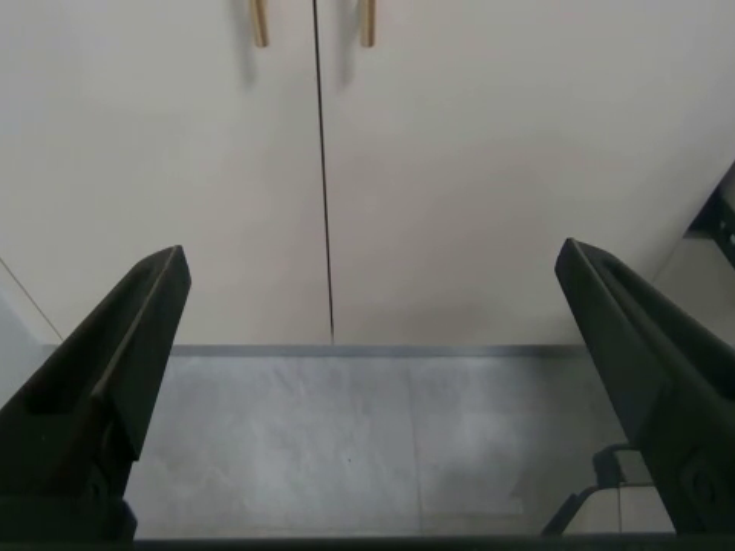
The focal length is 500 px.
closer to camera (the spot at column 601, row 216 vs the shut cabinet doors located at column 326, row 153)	the shut cabinet doors located at column 326, row 153
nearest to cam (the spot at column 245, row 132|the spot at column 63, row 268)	the spot at column 245, row 132
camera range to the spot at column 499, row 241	54.2 cm
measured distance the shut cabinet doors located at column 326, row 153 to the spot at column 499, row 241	21.2 cm
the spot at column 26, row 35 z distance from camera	36.2 cm
